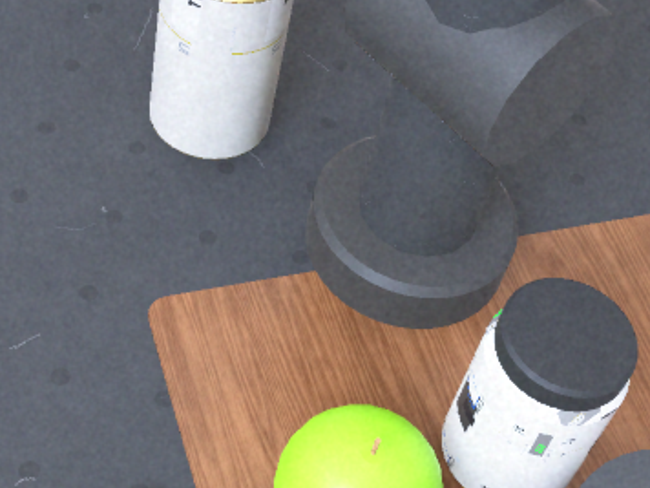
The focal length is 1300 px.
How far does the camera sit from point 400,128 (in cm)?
59.2

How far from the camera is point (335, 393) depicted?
62.9 cm

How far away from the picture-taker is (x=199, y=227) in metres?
0.68

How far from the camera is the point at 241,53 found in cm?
64.2

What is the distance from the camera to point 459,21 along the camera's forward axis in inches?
20.64
